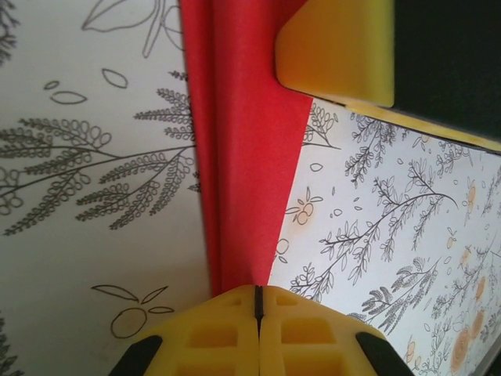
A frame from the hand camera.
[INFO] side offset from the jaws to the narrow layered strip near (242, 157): Left 0.5 cm.
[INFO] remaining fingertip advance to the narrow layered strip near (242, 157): 1.2 cm.
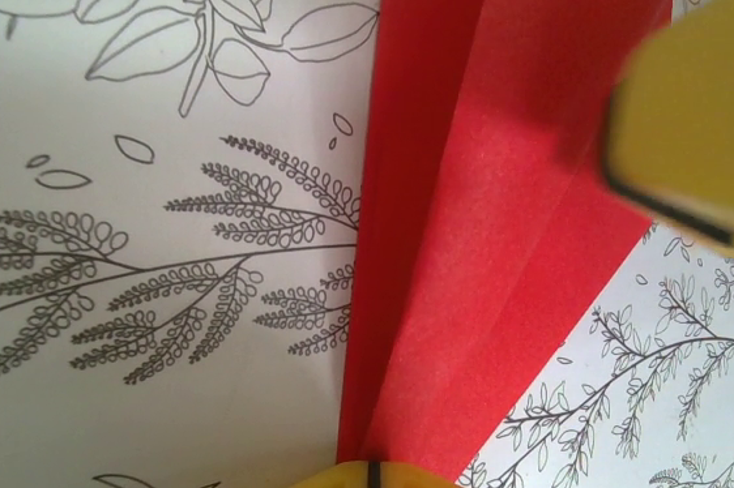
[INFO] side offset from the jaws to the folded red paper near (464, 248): Right 1.7 cm.
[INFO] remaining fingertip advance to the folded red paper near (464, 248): 2.1 cm.
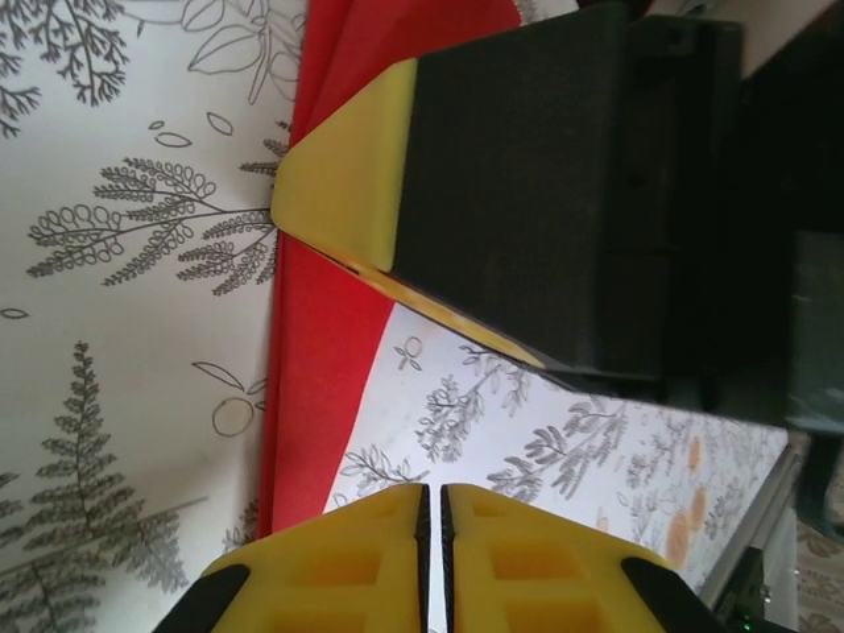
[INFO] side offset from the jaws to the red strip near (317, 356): Left 2.7 cm.
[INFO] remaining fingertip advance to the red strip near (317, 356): 3.2 cm.
